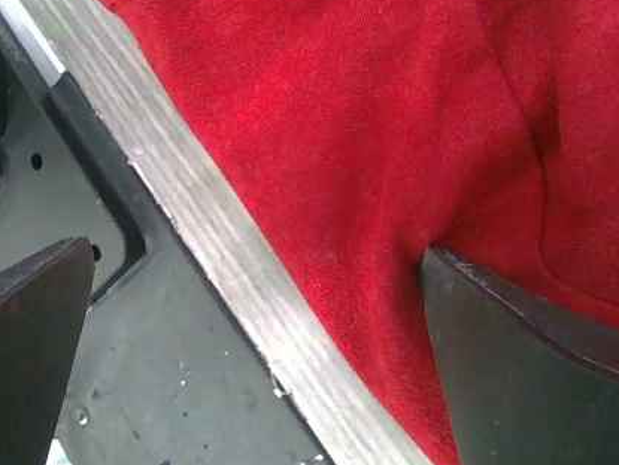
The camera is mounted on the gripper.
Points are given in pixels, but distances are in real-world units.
spatial distance point (401, 2) to point (217, 269): 4 inches
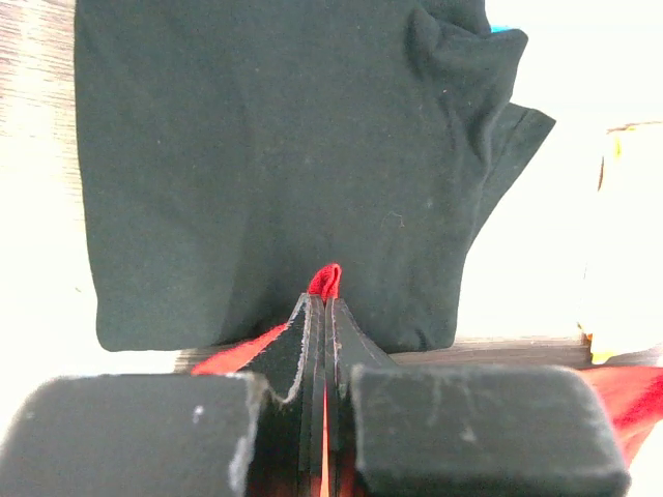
spatial distance point (25, 295) to point (200, 33): 7 inches
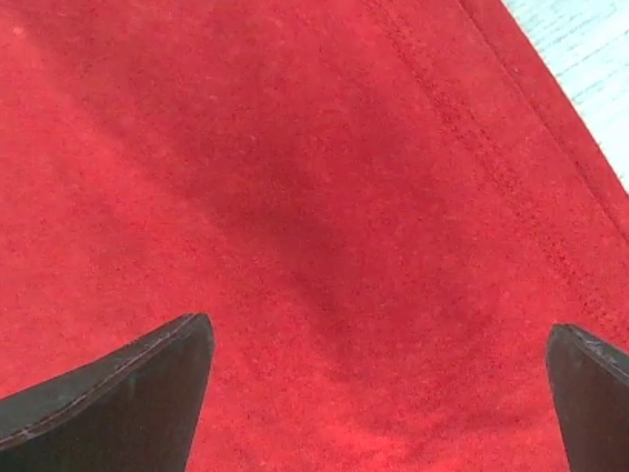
spatial distance point (468, 243) to point (374, 372): 2 inches
